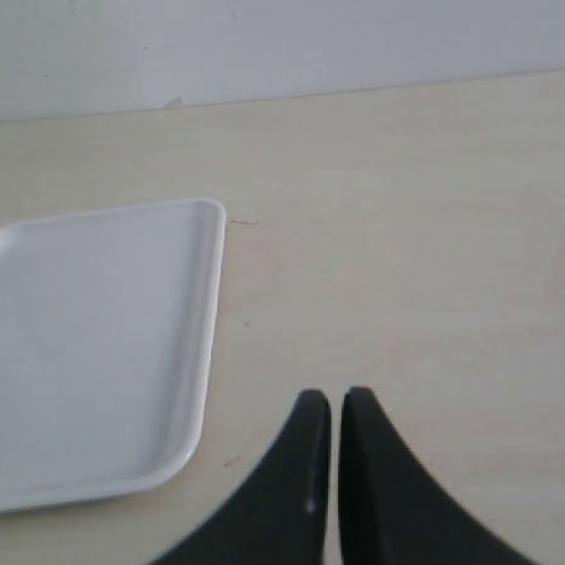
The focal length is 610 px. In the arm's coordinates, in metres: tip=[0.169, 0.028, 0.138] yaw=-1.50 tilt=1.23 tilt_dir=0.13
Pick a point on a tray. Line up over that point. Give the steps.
Tray: pixel (72, 347)
Spot straight below the gripper: below the image
Offset right in the image ≈ -0.191 m
Offset up in the image ≈ 0.192 m
Image right, in the arm's axes = (cos(yaw), sin(yaw)) = (cos(-1.50), sin(-1.50)) = (0.071, -0.997)
Image up, in the arm's axes = (-sin(yaw), cos(yaw)) = (0.997, 0.071)
Move = offset right × image right + offset up × image up = -0.191 × (0.071, -0.997) + 0.192 × (0.997, 0.071) = (0.178, 0.204) m
New position = tip + move = (0.169, 0.028) + (0.178, 0.204) = (0.347, 0.232) m
Distance to move = √(0.178² + 0.204²) = 0.271 m
Lined up before the move (within 0.02 m)? 0.271 ≥ 0.02, so no
